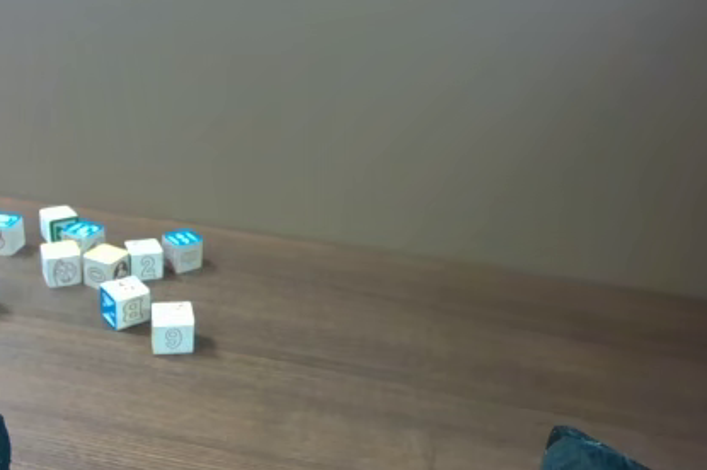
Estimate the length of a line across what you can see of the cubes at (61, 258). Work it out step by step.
Actual size ≈ 3.9 cm
Edge pixels: (61, 242), (61, 286)
Apparent size = 286 − 242 = 44 px
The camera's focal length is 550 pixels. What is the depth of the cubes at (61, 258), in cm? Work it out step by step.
Distance = focal length × actual size ÷ apparent size = 550 × 3.9 ÷ 44 = 48.8 cm
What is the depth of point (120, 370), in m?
0.396
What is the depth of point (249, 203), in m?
0.636
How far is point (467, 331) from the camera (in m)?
0.493
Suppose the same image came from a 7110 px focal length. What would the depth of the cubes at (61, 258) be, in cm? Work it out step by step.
Distance = focal length × actual size ÷ apparent size = 7110 × 3.9 ÷ 44 = 630.2 cm
